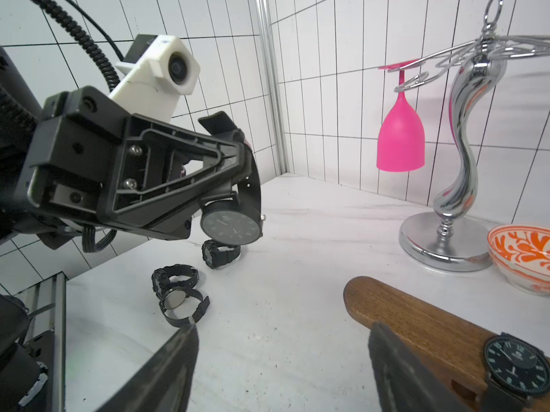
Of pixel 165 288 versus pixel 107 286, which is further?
pixel 107 286

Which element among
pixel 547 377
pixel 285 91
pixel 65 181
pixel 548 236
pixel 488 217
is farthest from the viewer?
pixel 285 91

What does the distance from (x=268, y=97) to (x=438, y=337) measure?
31.87 inches

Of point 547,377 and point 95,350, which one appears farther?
point 95,350

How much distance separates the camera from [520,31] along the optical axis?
0.37 metres

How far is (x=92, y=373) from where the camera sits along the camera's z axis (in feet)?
1.11

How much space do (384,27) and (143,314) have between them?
2.436 feet

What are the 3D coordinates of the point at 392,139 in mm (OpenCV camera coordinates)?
(212, -111, 410)

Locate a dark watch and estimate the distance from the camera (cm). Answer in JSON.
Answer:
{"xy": [230, 225], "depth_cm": 15.6}

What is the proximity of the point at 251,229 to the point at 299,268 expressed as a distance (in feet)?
1.01

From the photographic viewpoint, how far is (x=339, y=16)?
0.58 meters

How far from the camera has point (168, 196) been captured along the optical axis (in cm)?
13.8

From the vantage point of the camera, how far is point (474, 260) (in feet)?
1.20

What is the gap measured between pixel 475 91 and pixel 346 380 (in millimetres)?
392

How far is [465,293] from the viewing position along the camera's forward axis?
0.34 m

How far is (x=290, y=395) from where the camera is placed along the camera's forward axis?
269 millimetres

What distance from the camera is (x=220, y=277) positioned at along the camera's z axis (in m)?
0.46

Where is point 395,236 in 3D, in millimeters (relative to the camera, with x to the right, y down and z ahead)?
(252, 60, 472)
